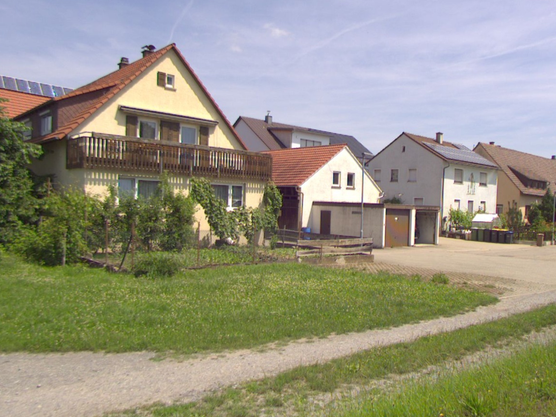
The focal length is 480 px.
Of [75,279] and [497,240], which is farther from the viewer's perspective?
[497,240]

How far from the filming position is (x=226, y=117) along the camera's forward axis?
25057 mm

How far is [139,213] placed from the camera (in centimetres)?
1858

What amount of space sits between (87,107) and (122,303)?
52.3ft

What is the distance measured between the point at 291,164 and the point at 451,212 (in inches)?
635

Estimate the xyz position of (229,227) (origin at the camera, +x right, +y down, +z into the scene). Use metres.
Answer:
(-2.14, 0.85, 21.94)

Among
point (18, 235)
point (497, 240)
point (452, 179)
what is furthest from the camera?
point (452, 179)

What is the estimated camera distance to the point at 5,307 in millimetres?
8150

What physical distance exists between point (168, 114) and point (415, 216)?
15.6 meters

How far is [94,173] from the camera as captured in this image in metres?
19.3

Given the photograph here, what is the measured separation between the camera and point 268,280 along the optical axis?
11.8 m

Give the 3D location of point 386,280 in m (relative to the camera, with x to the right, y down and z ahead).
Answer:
(2.83, 1.79, 12.18)

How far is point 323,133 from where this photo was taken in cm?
4786

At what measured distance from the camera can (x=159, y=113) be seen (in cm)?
2269

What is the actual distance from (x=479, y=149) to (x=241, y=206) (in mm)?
42638

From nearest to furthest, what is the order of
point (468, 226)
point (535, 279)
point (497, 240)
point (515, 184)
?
point (535, 279)
point (497, 240)
point (468, 226)
point (515, 184)

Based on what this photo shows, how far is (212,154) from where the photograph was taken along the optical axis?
22.2 m

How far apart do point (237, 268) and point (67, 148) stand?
10535 millimetres

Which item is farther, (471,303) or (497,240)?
(497,240)

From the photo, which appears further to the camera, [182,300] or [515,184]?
[515,184]

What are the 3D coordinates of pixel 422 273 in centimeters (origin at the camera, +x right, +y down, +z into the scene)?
(451, 194, 1450)

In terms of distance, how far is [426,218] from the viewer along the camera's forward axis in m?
31.6

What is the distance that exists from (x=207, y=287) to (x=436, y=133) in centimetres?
4166
